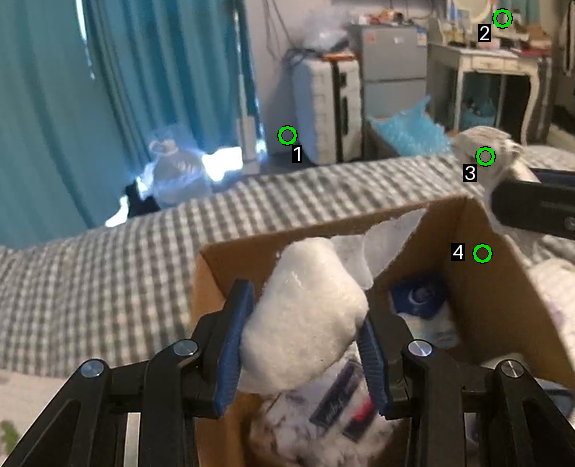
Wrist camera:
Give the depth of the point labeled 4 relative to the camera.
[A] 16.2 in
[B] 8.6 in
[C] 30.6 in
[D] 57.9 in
B
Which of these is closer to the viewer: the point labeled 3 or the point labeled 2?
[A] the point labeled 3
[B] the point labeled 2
A
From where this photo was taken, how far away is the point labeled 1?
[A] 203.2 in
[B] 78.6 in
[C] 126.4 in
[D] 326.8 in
B
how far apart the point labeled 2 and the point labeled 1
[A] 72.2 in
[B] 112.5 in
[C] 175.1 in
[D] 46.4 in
A
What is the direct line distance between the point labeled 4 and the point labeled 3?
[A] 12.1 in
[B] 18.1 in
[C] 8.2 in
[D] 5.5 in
D
